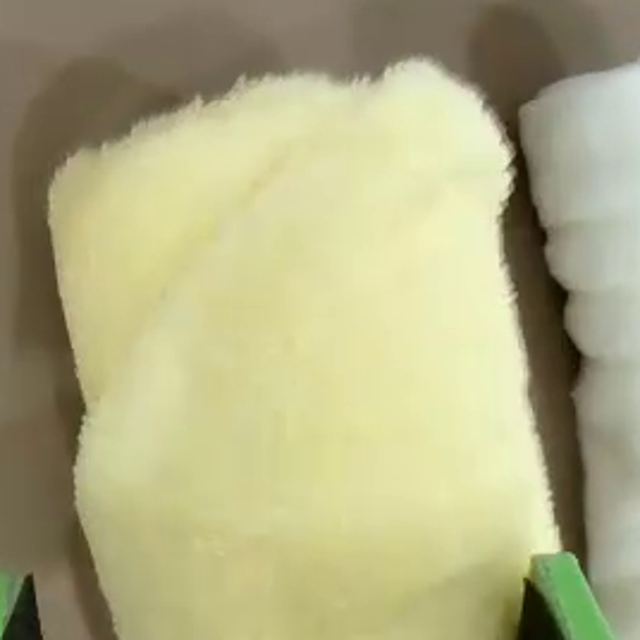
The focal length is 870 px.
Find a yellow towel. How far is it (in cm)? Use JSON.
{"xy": [294, 357], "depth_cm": 12.6}
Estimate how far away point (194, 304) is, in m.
0.127
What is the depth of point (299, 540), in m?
0.129
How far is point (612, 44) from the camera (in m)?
0.291
